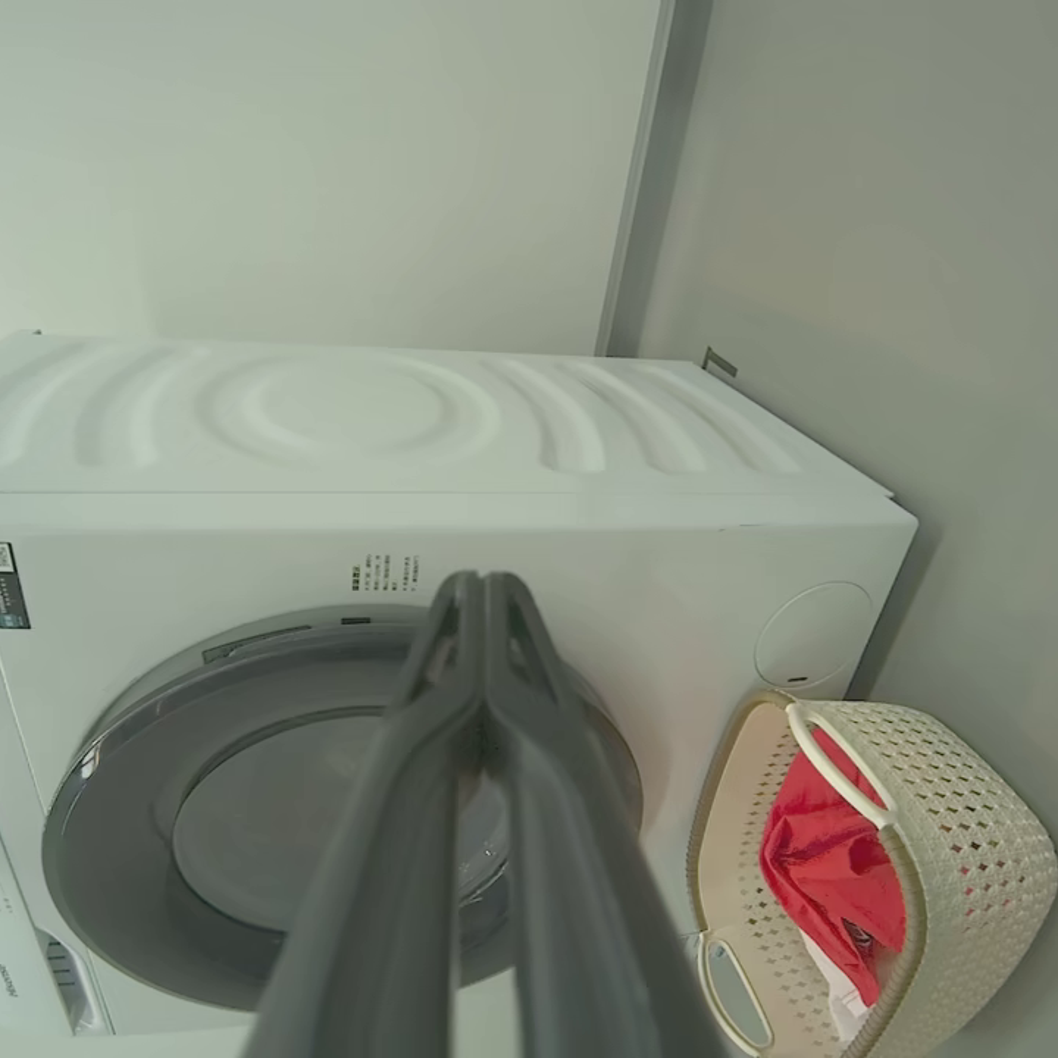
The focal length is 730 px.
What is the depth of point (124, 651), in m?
0.52
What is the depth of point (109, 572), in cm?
48.6
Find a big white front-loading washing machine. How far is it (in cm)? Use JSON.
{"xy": [122, 553], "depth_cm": 48.0}
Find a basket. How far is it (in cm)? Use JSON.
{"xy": [958, 828], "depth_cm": 43.9}
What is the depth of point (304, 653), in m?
0.50
